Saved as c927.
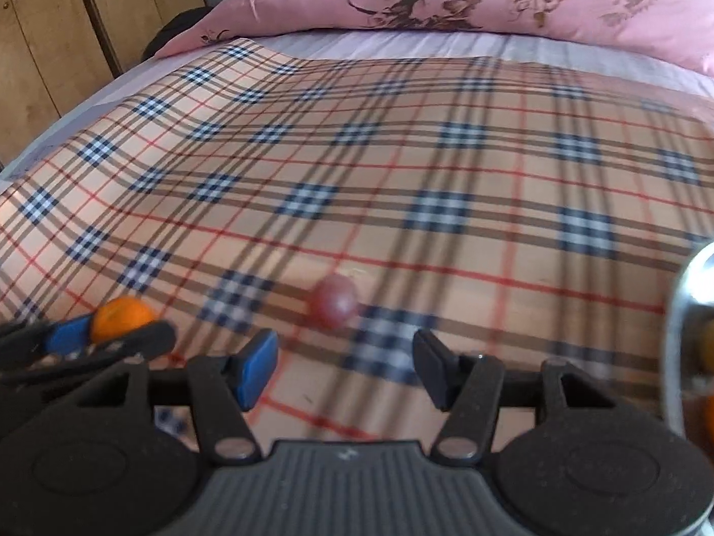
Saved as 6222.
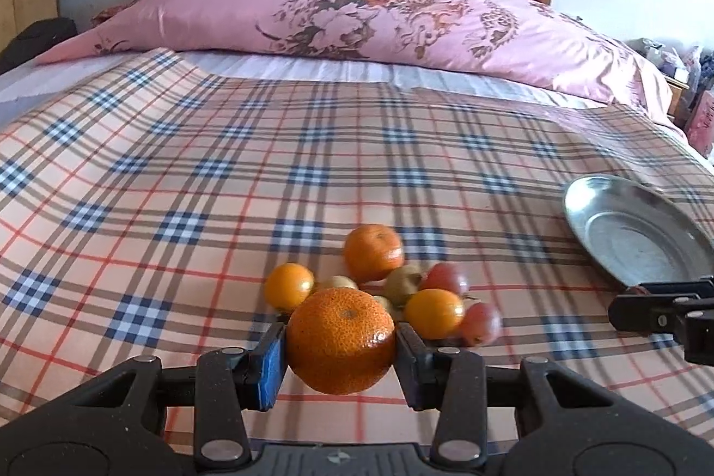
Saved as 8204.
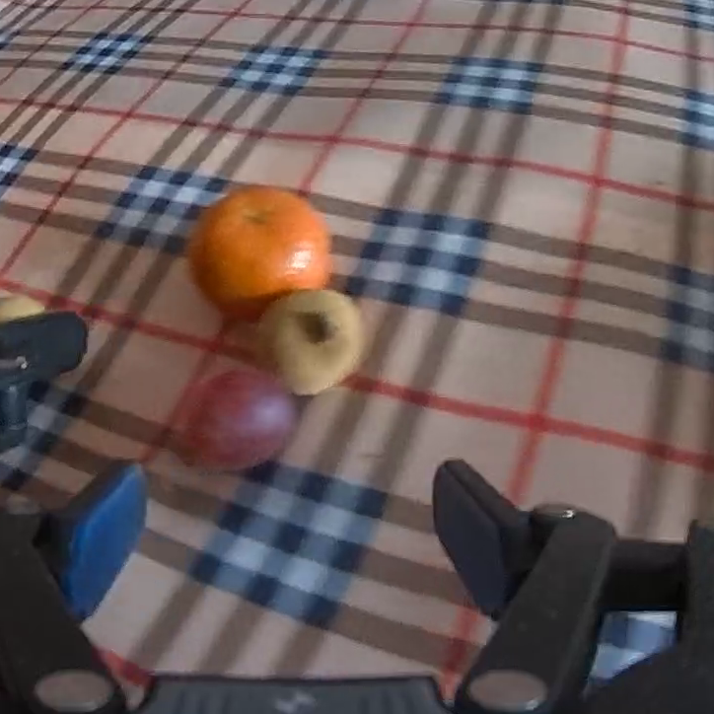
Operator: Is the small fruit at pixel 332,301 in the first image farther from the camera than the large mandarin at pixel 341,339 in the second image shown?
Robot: yep
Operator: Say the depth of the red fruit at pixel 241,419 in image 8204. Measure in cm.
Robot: 18.4 centimetres
